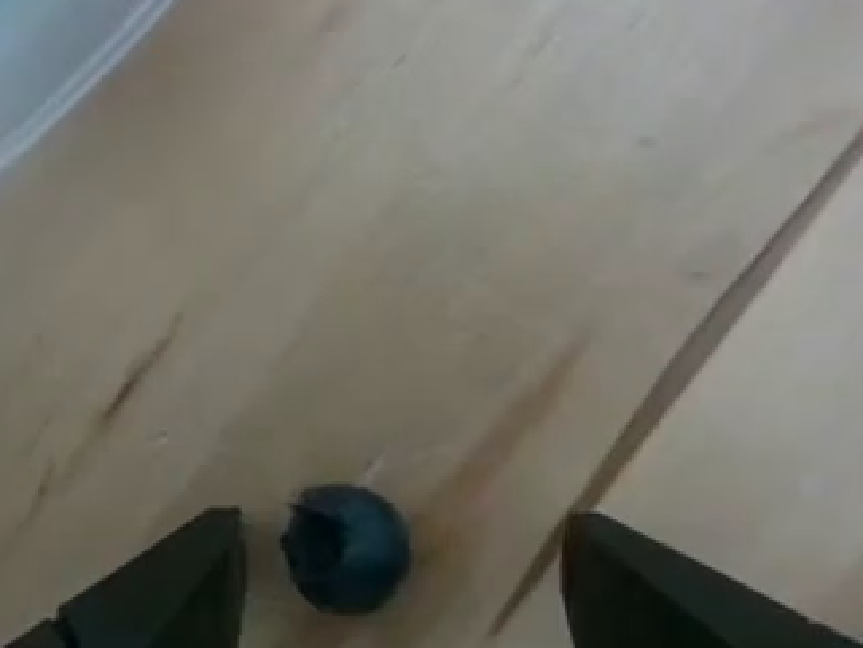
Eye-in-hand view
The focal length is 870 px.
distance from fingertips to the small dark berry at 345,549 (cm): 0.8
